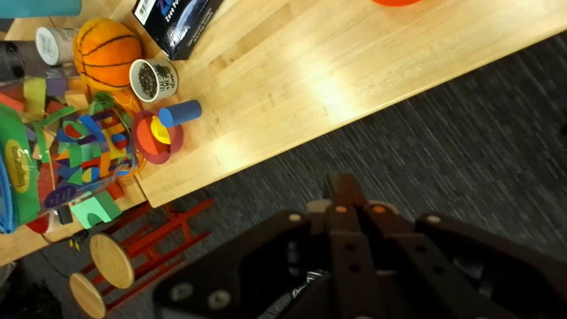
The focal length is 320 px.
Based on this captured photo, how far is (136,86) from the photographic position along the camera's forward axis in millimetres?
664

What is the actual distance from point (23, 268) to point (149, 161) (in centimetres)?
494.5

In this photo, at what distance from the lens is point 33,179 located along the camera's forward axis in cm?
57.4

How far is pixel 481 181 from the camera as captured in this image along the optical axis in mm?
1413

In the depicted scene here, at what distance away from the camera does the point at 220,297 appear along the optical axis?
0.09m

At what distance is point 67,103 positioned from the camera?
0.67m

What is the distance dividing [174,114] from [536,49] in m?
1.28

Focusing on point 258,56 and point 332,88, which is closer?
point 332,88

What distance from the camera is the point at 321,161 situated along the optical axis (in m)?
1.76

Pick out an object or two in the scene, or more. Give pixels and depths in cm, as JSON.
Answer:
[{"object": "plant-printed cup", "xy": [154, 80], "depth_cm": 64.4}, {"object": "blue cylinder", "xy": [180, 113], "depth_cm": 61.4}, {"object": "basketball plush", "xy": [107, 53], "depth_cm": 61.3}]

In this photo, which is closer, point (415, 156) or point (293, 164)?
point (415, 156)

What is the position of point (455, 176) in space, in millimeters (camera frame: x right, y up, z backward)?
(767, -75, -1456)

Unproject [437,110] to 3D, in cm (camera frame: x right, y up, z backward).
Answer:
(66.0, 21.4, -140.0)

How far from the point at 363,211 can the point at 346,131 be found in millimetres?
1545

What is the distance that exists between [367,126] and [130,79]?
3.818 feet

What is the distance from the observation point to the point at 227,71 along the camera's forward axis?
60.3 centimetres

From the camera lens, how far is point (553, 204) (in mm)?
1318
